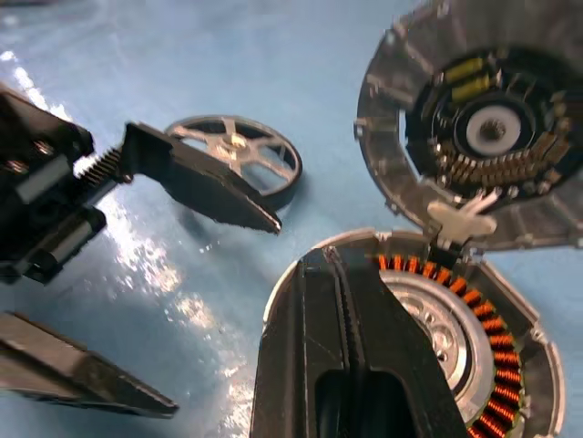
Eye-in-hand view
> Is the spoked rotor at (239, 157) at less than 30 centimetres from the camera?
yes
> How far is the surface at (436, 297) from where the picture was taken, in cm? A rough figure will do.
14 centimetres
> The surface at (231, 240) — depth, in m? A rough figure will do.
0.20 metres
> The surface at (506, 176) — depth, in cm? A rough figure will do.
13 centimetres
